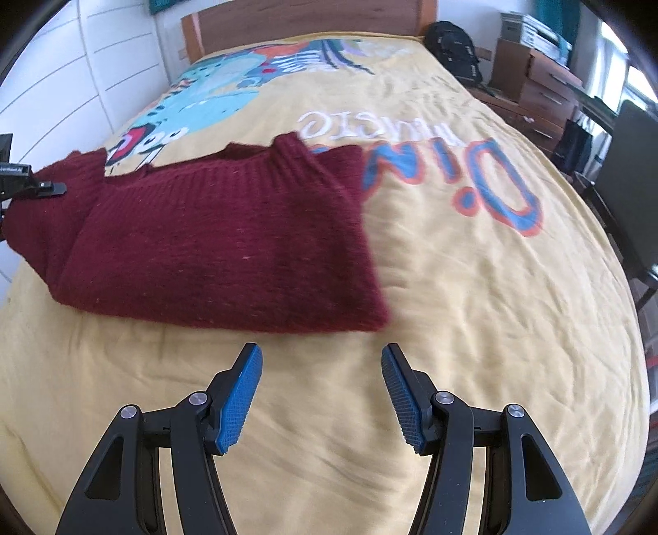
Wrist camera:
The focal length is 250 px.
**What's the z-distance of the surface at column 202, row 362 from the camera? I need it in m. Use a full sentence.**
The z-distance from the camera to the surface at column 202, row 362 is 0.17 m.

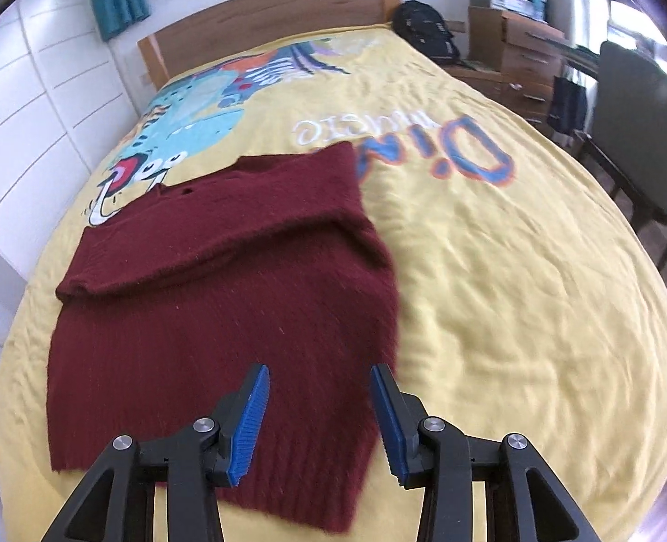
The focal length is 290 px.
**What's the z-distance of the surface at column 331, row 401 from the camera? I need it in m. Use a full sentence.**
The z-distance from the camera to the surface at column 331, row 401 is 0.20 m.

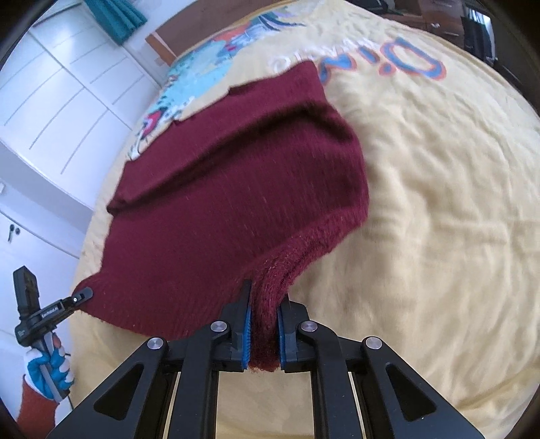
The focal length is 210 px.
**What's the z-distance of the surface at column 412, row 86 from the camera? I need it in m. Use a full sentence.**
The z-distance from the camera to the surface at column 412, row 86 is 0.18 m.

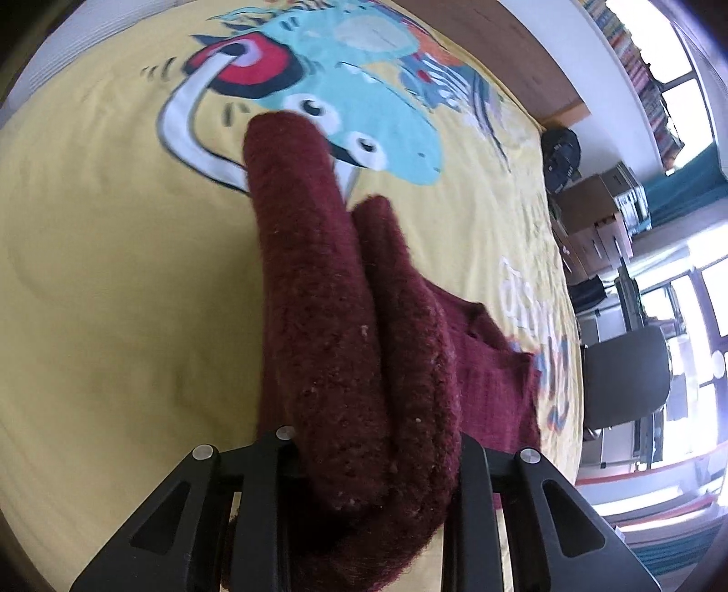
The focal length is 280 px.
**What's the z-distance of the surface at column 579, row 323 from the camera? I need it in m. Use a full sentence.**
The z-distance from the camera to the surface at column 579, row 323 is 1.66 m.

